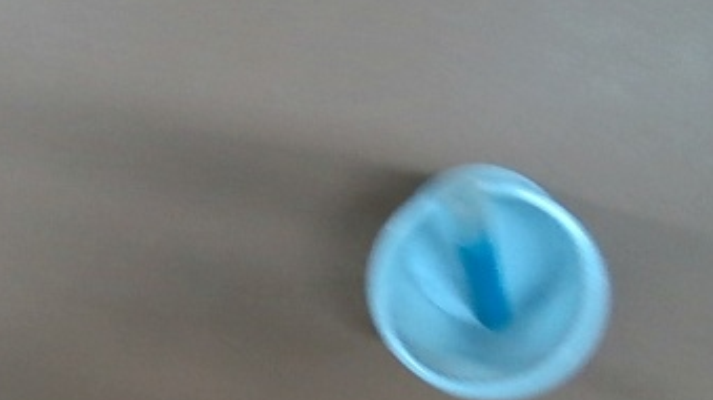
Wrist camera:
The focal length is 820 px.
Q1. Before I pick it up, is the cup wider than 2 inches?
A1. Yes.

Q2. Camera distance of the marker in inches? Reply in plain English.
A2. Around 14.7 inches.

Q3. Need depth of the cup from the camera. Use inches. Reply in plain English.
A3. Its depth is about 14.8 inches.

